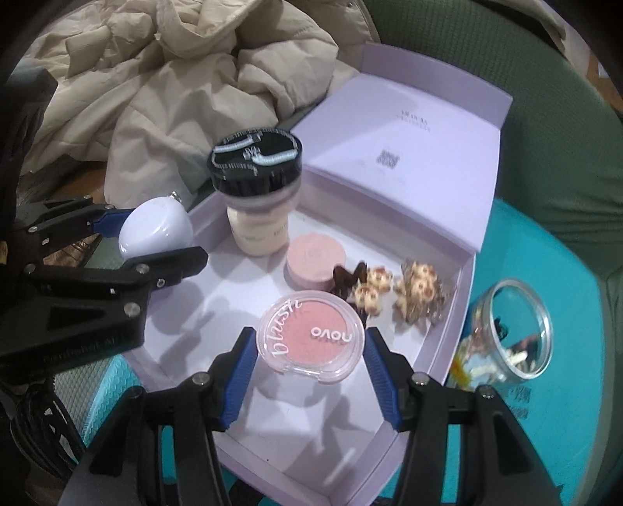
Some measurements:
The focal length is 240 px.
Question: What's the z-distance of the spot at column 294, row 187 from the camera? Roughly is fine.
Answer: 157 millimeters

Question: Say the depth of the spot at column 304, row 67. Roughly is fine.
Answer: 196 millimeters

Question: What depth does the camera see the spot at column 121, row 274 at? Roughly is fine.
Answer: 81 millimeters

Question: Which has the larger distance to the camera, the spot at column 322, row 457 or the spot at column 133, row 255?
Answer: the spot at column 322, row 457

